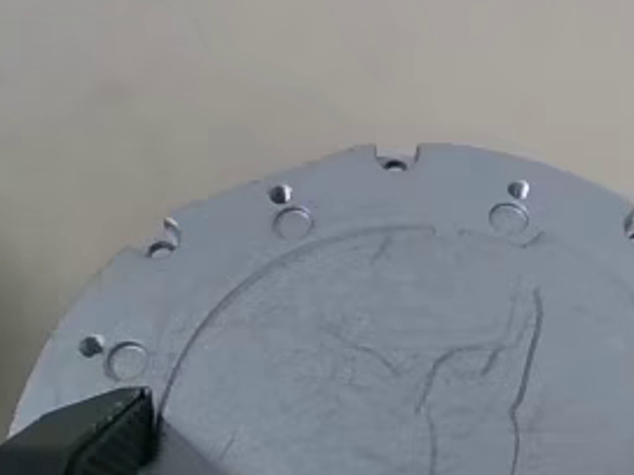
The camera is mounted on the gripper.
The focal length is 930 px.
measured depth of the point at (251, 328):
0.102 m
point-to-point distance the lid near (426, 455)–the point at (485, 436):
0.006 m
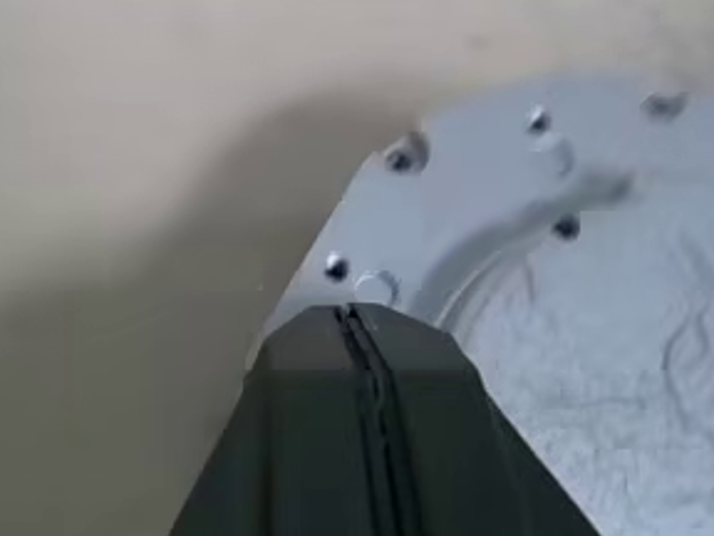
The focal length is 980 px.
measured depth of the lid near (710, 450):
0.106 m
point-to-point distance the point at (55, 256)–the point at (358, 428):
0.071 m
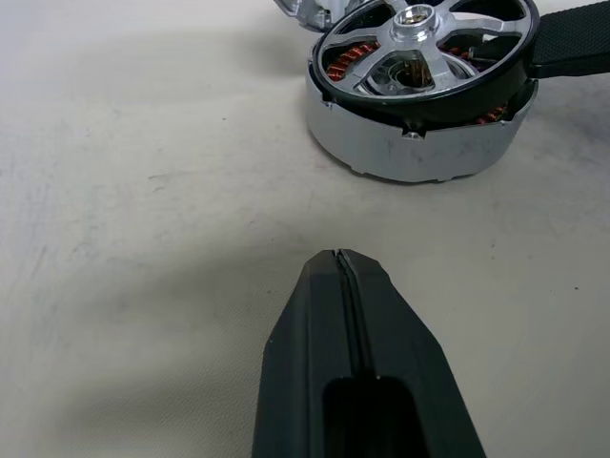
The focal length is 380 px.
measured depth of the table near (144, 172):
0.160 m
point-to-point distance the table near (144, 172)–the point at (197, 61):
0.093 m
